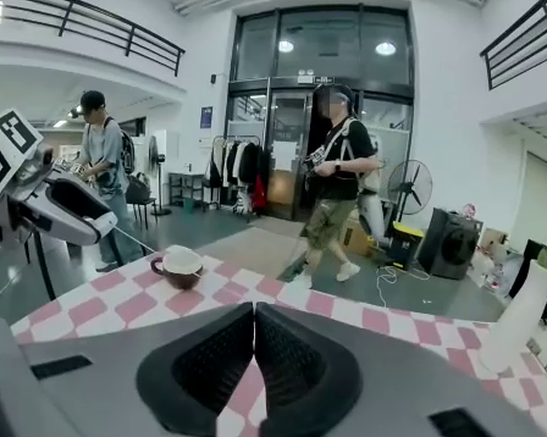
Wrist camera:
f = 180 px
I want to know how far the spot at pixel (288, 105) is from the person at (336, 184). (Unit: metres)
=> 2.62 m
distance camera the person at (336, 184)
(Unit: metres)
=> 1.25 m
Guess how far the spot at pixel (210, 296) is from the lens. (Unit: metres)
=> 0.41 m
